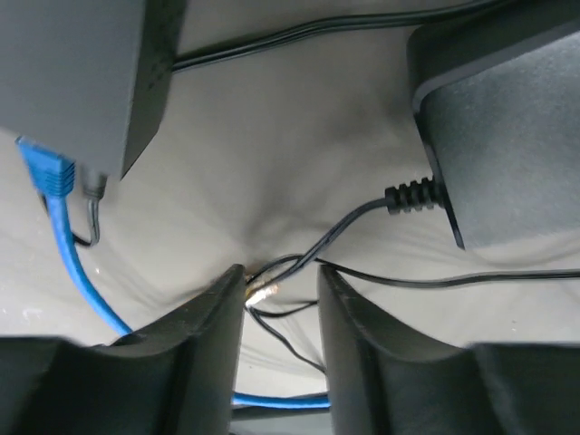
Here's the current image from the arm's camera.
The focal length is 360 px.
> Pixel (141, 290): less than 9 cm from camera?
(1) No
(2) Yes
(1)
